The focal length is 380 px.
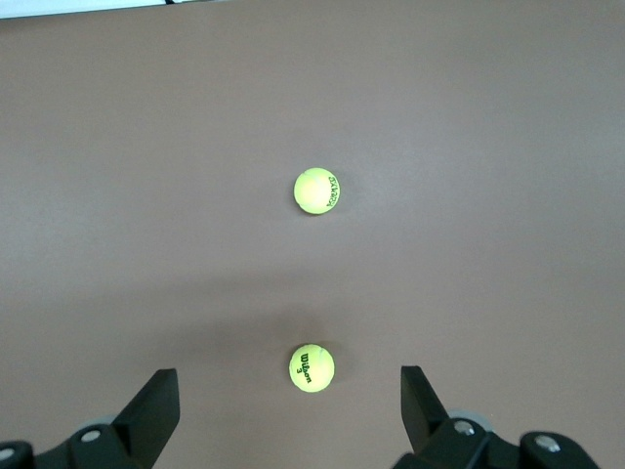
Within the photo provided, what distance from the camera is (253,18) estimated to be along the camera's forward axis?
1.911 ft

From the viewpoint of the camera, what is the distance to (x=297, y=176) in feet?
1.942

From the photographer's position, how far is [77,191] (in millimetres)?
592

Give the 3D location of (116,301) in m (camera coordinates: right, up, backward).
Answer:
(-0.316, -0.104, -0.599)

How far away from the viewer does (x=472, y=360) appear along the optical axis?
60.4cm

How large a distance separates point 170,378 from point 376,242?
1.579ft

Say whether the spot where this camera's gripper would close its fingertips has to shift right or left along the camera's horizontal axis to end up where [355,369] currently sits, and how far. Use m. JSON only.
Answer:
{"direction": "right", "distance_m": 0.077}

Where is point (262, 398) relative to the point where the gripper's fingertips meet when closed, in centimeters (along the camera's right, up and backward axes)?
(-7.4, -20.1, -44.2)

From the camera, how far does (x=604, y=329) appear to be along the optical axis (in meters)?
0.603

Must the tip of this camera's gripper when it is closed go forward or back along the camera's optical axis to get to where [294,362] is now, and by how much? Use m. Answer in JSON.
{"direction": "forward", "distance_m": 0.392}

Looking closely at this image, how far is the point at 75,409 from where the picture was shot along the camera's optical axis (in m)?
0.606

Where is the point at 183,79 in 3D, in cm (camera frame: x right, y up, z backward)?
(-20.5, 24.4, -58.6)

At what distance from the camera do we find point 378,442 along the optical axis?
61.0 cm

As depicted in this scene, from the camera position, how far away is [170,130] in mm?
588

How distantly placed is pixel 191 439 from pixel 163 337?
0.173 m

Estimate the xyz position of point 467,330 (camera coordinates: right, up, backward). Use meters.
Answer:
(0.244, -0.152, -0.602)

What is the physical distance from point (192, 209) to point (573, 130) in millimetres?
613

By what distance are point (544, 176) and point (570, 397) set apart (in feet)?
1.182

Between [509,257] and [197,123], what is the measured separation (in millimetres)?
535

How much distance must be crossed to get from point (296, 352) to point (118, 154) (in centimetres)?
41.3

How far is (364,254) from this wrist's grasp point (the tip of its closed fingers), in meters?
0.444

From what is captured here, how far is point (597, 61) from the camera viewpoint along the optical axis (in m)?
0.587
